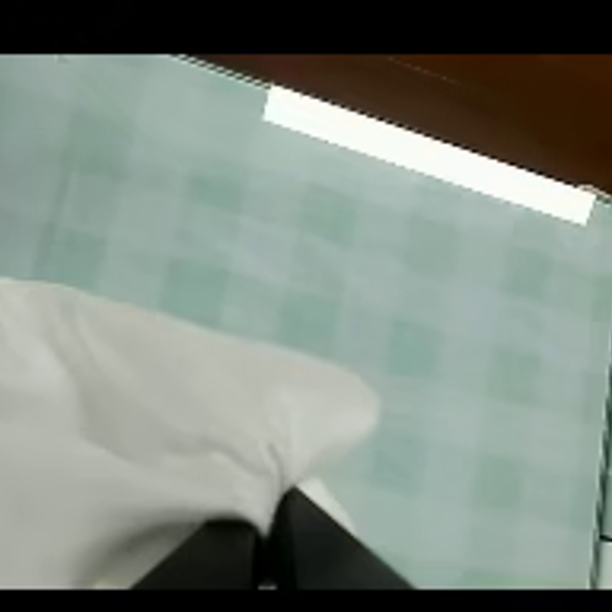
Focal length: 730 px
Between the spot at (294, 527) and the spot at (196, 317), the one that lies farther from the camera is the spot at (196, 317).
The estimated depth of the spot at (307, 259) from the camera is 0.504 m.
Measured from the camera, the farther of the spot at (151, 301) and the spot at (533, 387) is the spot at (533, 387).
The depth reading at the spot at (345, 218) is 0.521 m.
